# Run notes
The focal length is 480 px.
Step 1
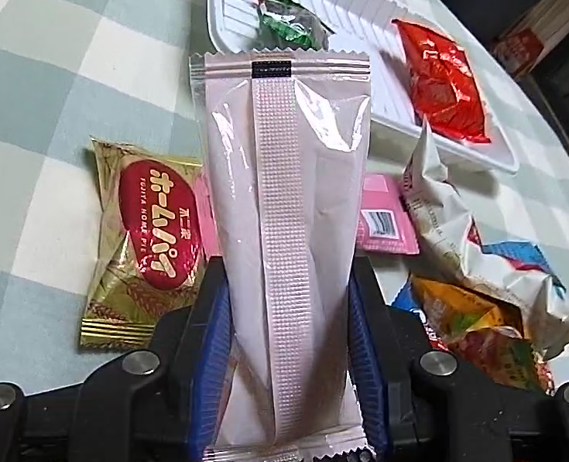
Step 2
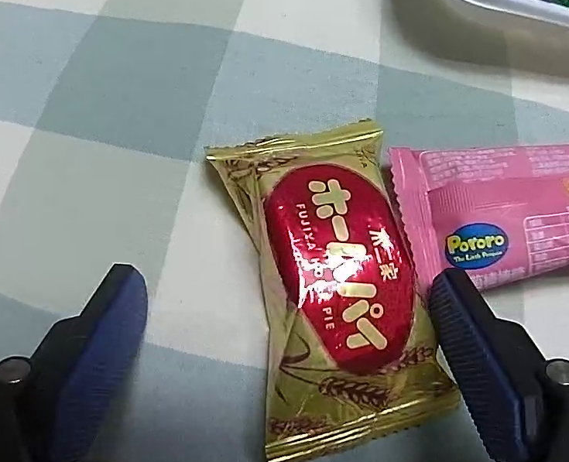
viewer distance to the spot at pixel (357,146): 5.7 inches
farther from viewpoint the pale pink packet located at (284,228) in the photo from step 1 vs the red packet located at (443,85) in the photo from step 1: the red packet
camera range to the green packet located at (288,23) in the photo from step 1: 12.2 inches
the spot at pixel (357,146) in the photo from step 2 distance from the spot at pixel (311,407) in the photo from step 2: 3.1 inches
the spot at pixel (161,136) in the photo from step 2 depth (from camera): 6.1 inches
